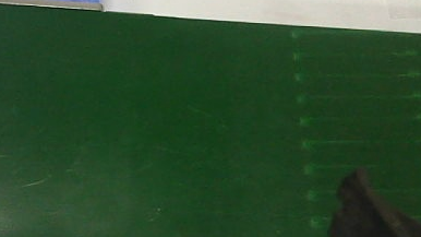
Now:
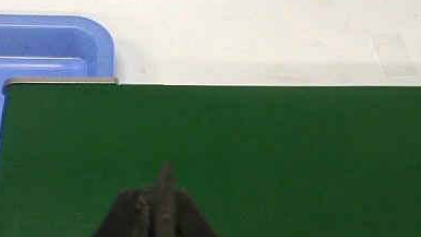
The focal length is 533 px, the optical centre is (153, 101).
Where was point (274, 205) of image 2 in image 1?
[260, 151]
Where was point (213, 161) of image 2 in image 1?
[199, 100]
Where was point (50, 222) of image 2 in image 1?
[20, 156]
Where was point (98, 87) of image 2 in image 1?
[80, 14]
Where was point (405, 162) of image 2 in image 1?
[403, 112]
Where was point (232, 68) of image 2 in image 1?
[228, 0]
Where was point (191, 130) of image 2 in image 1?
[178, 66]
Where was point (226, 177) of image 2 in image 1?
[212, 119]
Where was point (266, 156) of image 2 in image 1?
[256, 99]
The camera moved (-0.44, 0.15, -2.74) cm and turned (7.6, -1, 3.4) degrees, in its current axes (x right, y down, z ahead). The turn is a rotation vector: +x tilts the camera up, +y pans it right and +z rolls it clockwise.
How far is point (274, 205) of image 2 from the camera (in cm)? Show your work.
Same point in image 1: (260, 151)
Lens distortion: small
Corrected for the turn = (260, 151) rotated by (-7.6, 1, -3.4) degrees = (277, 217)
Shift in y = 217 - 205 = 12 px
Pixels from centre = 217 - 101 = 116 px
Depth = (focal length * move down - pixels from centre * move ahead) / shift = (533 * 0.15 - 116 * (-2.74)) / 12 = (79.95 - (-317.84)) / 12 = 397.79 / 12 = 33.1 cm
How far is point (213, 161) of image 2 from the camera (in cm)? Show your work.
Same point in image 1: (199, 100)
Lens distortion: small
Corrected for the turn = (199, 100) rotated by (-7.6, 1, -3.4) degrees = (211, 168)
Shift in y = 168 - 161 = 7 px, too small to triangulate
Depth ~ 34.7 cm
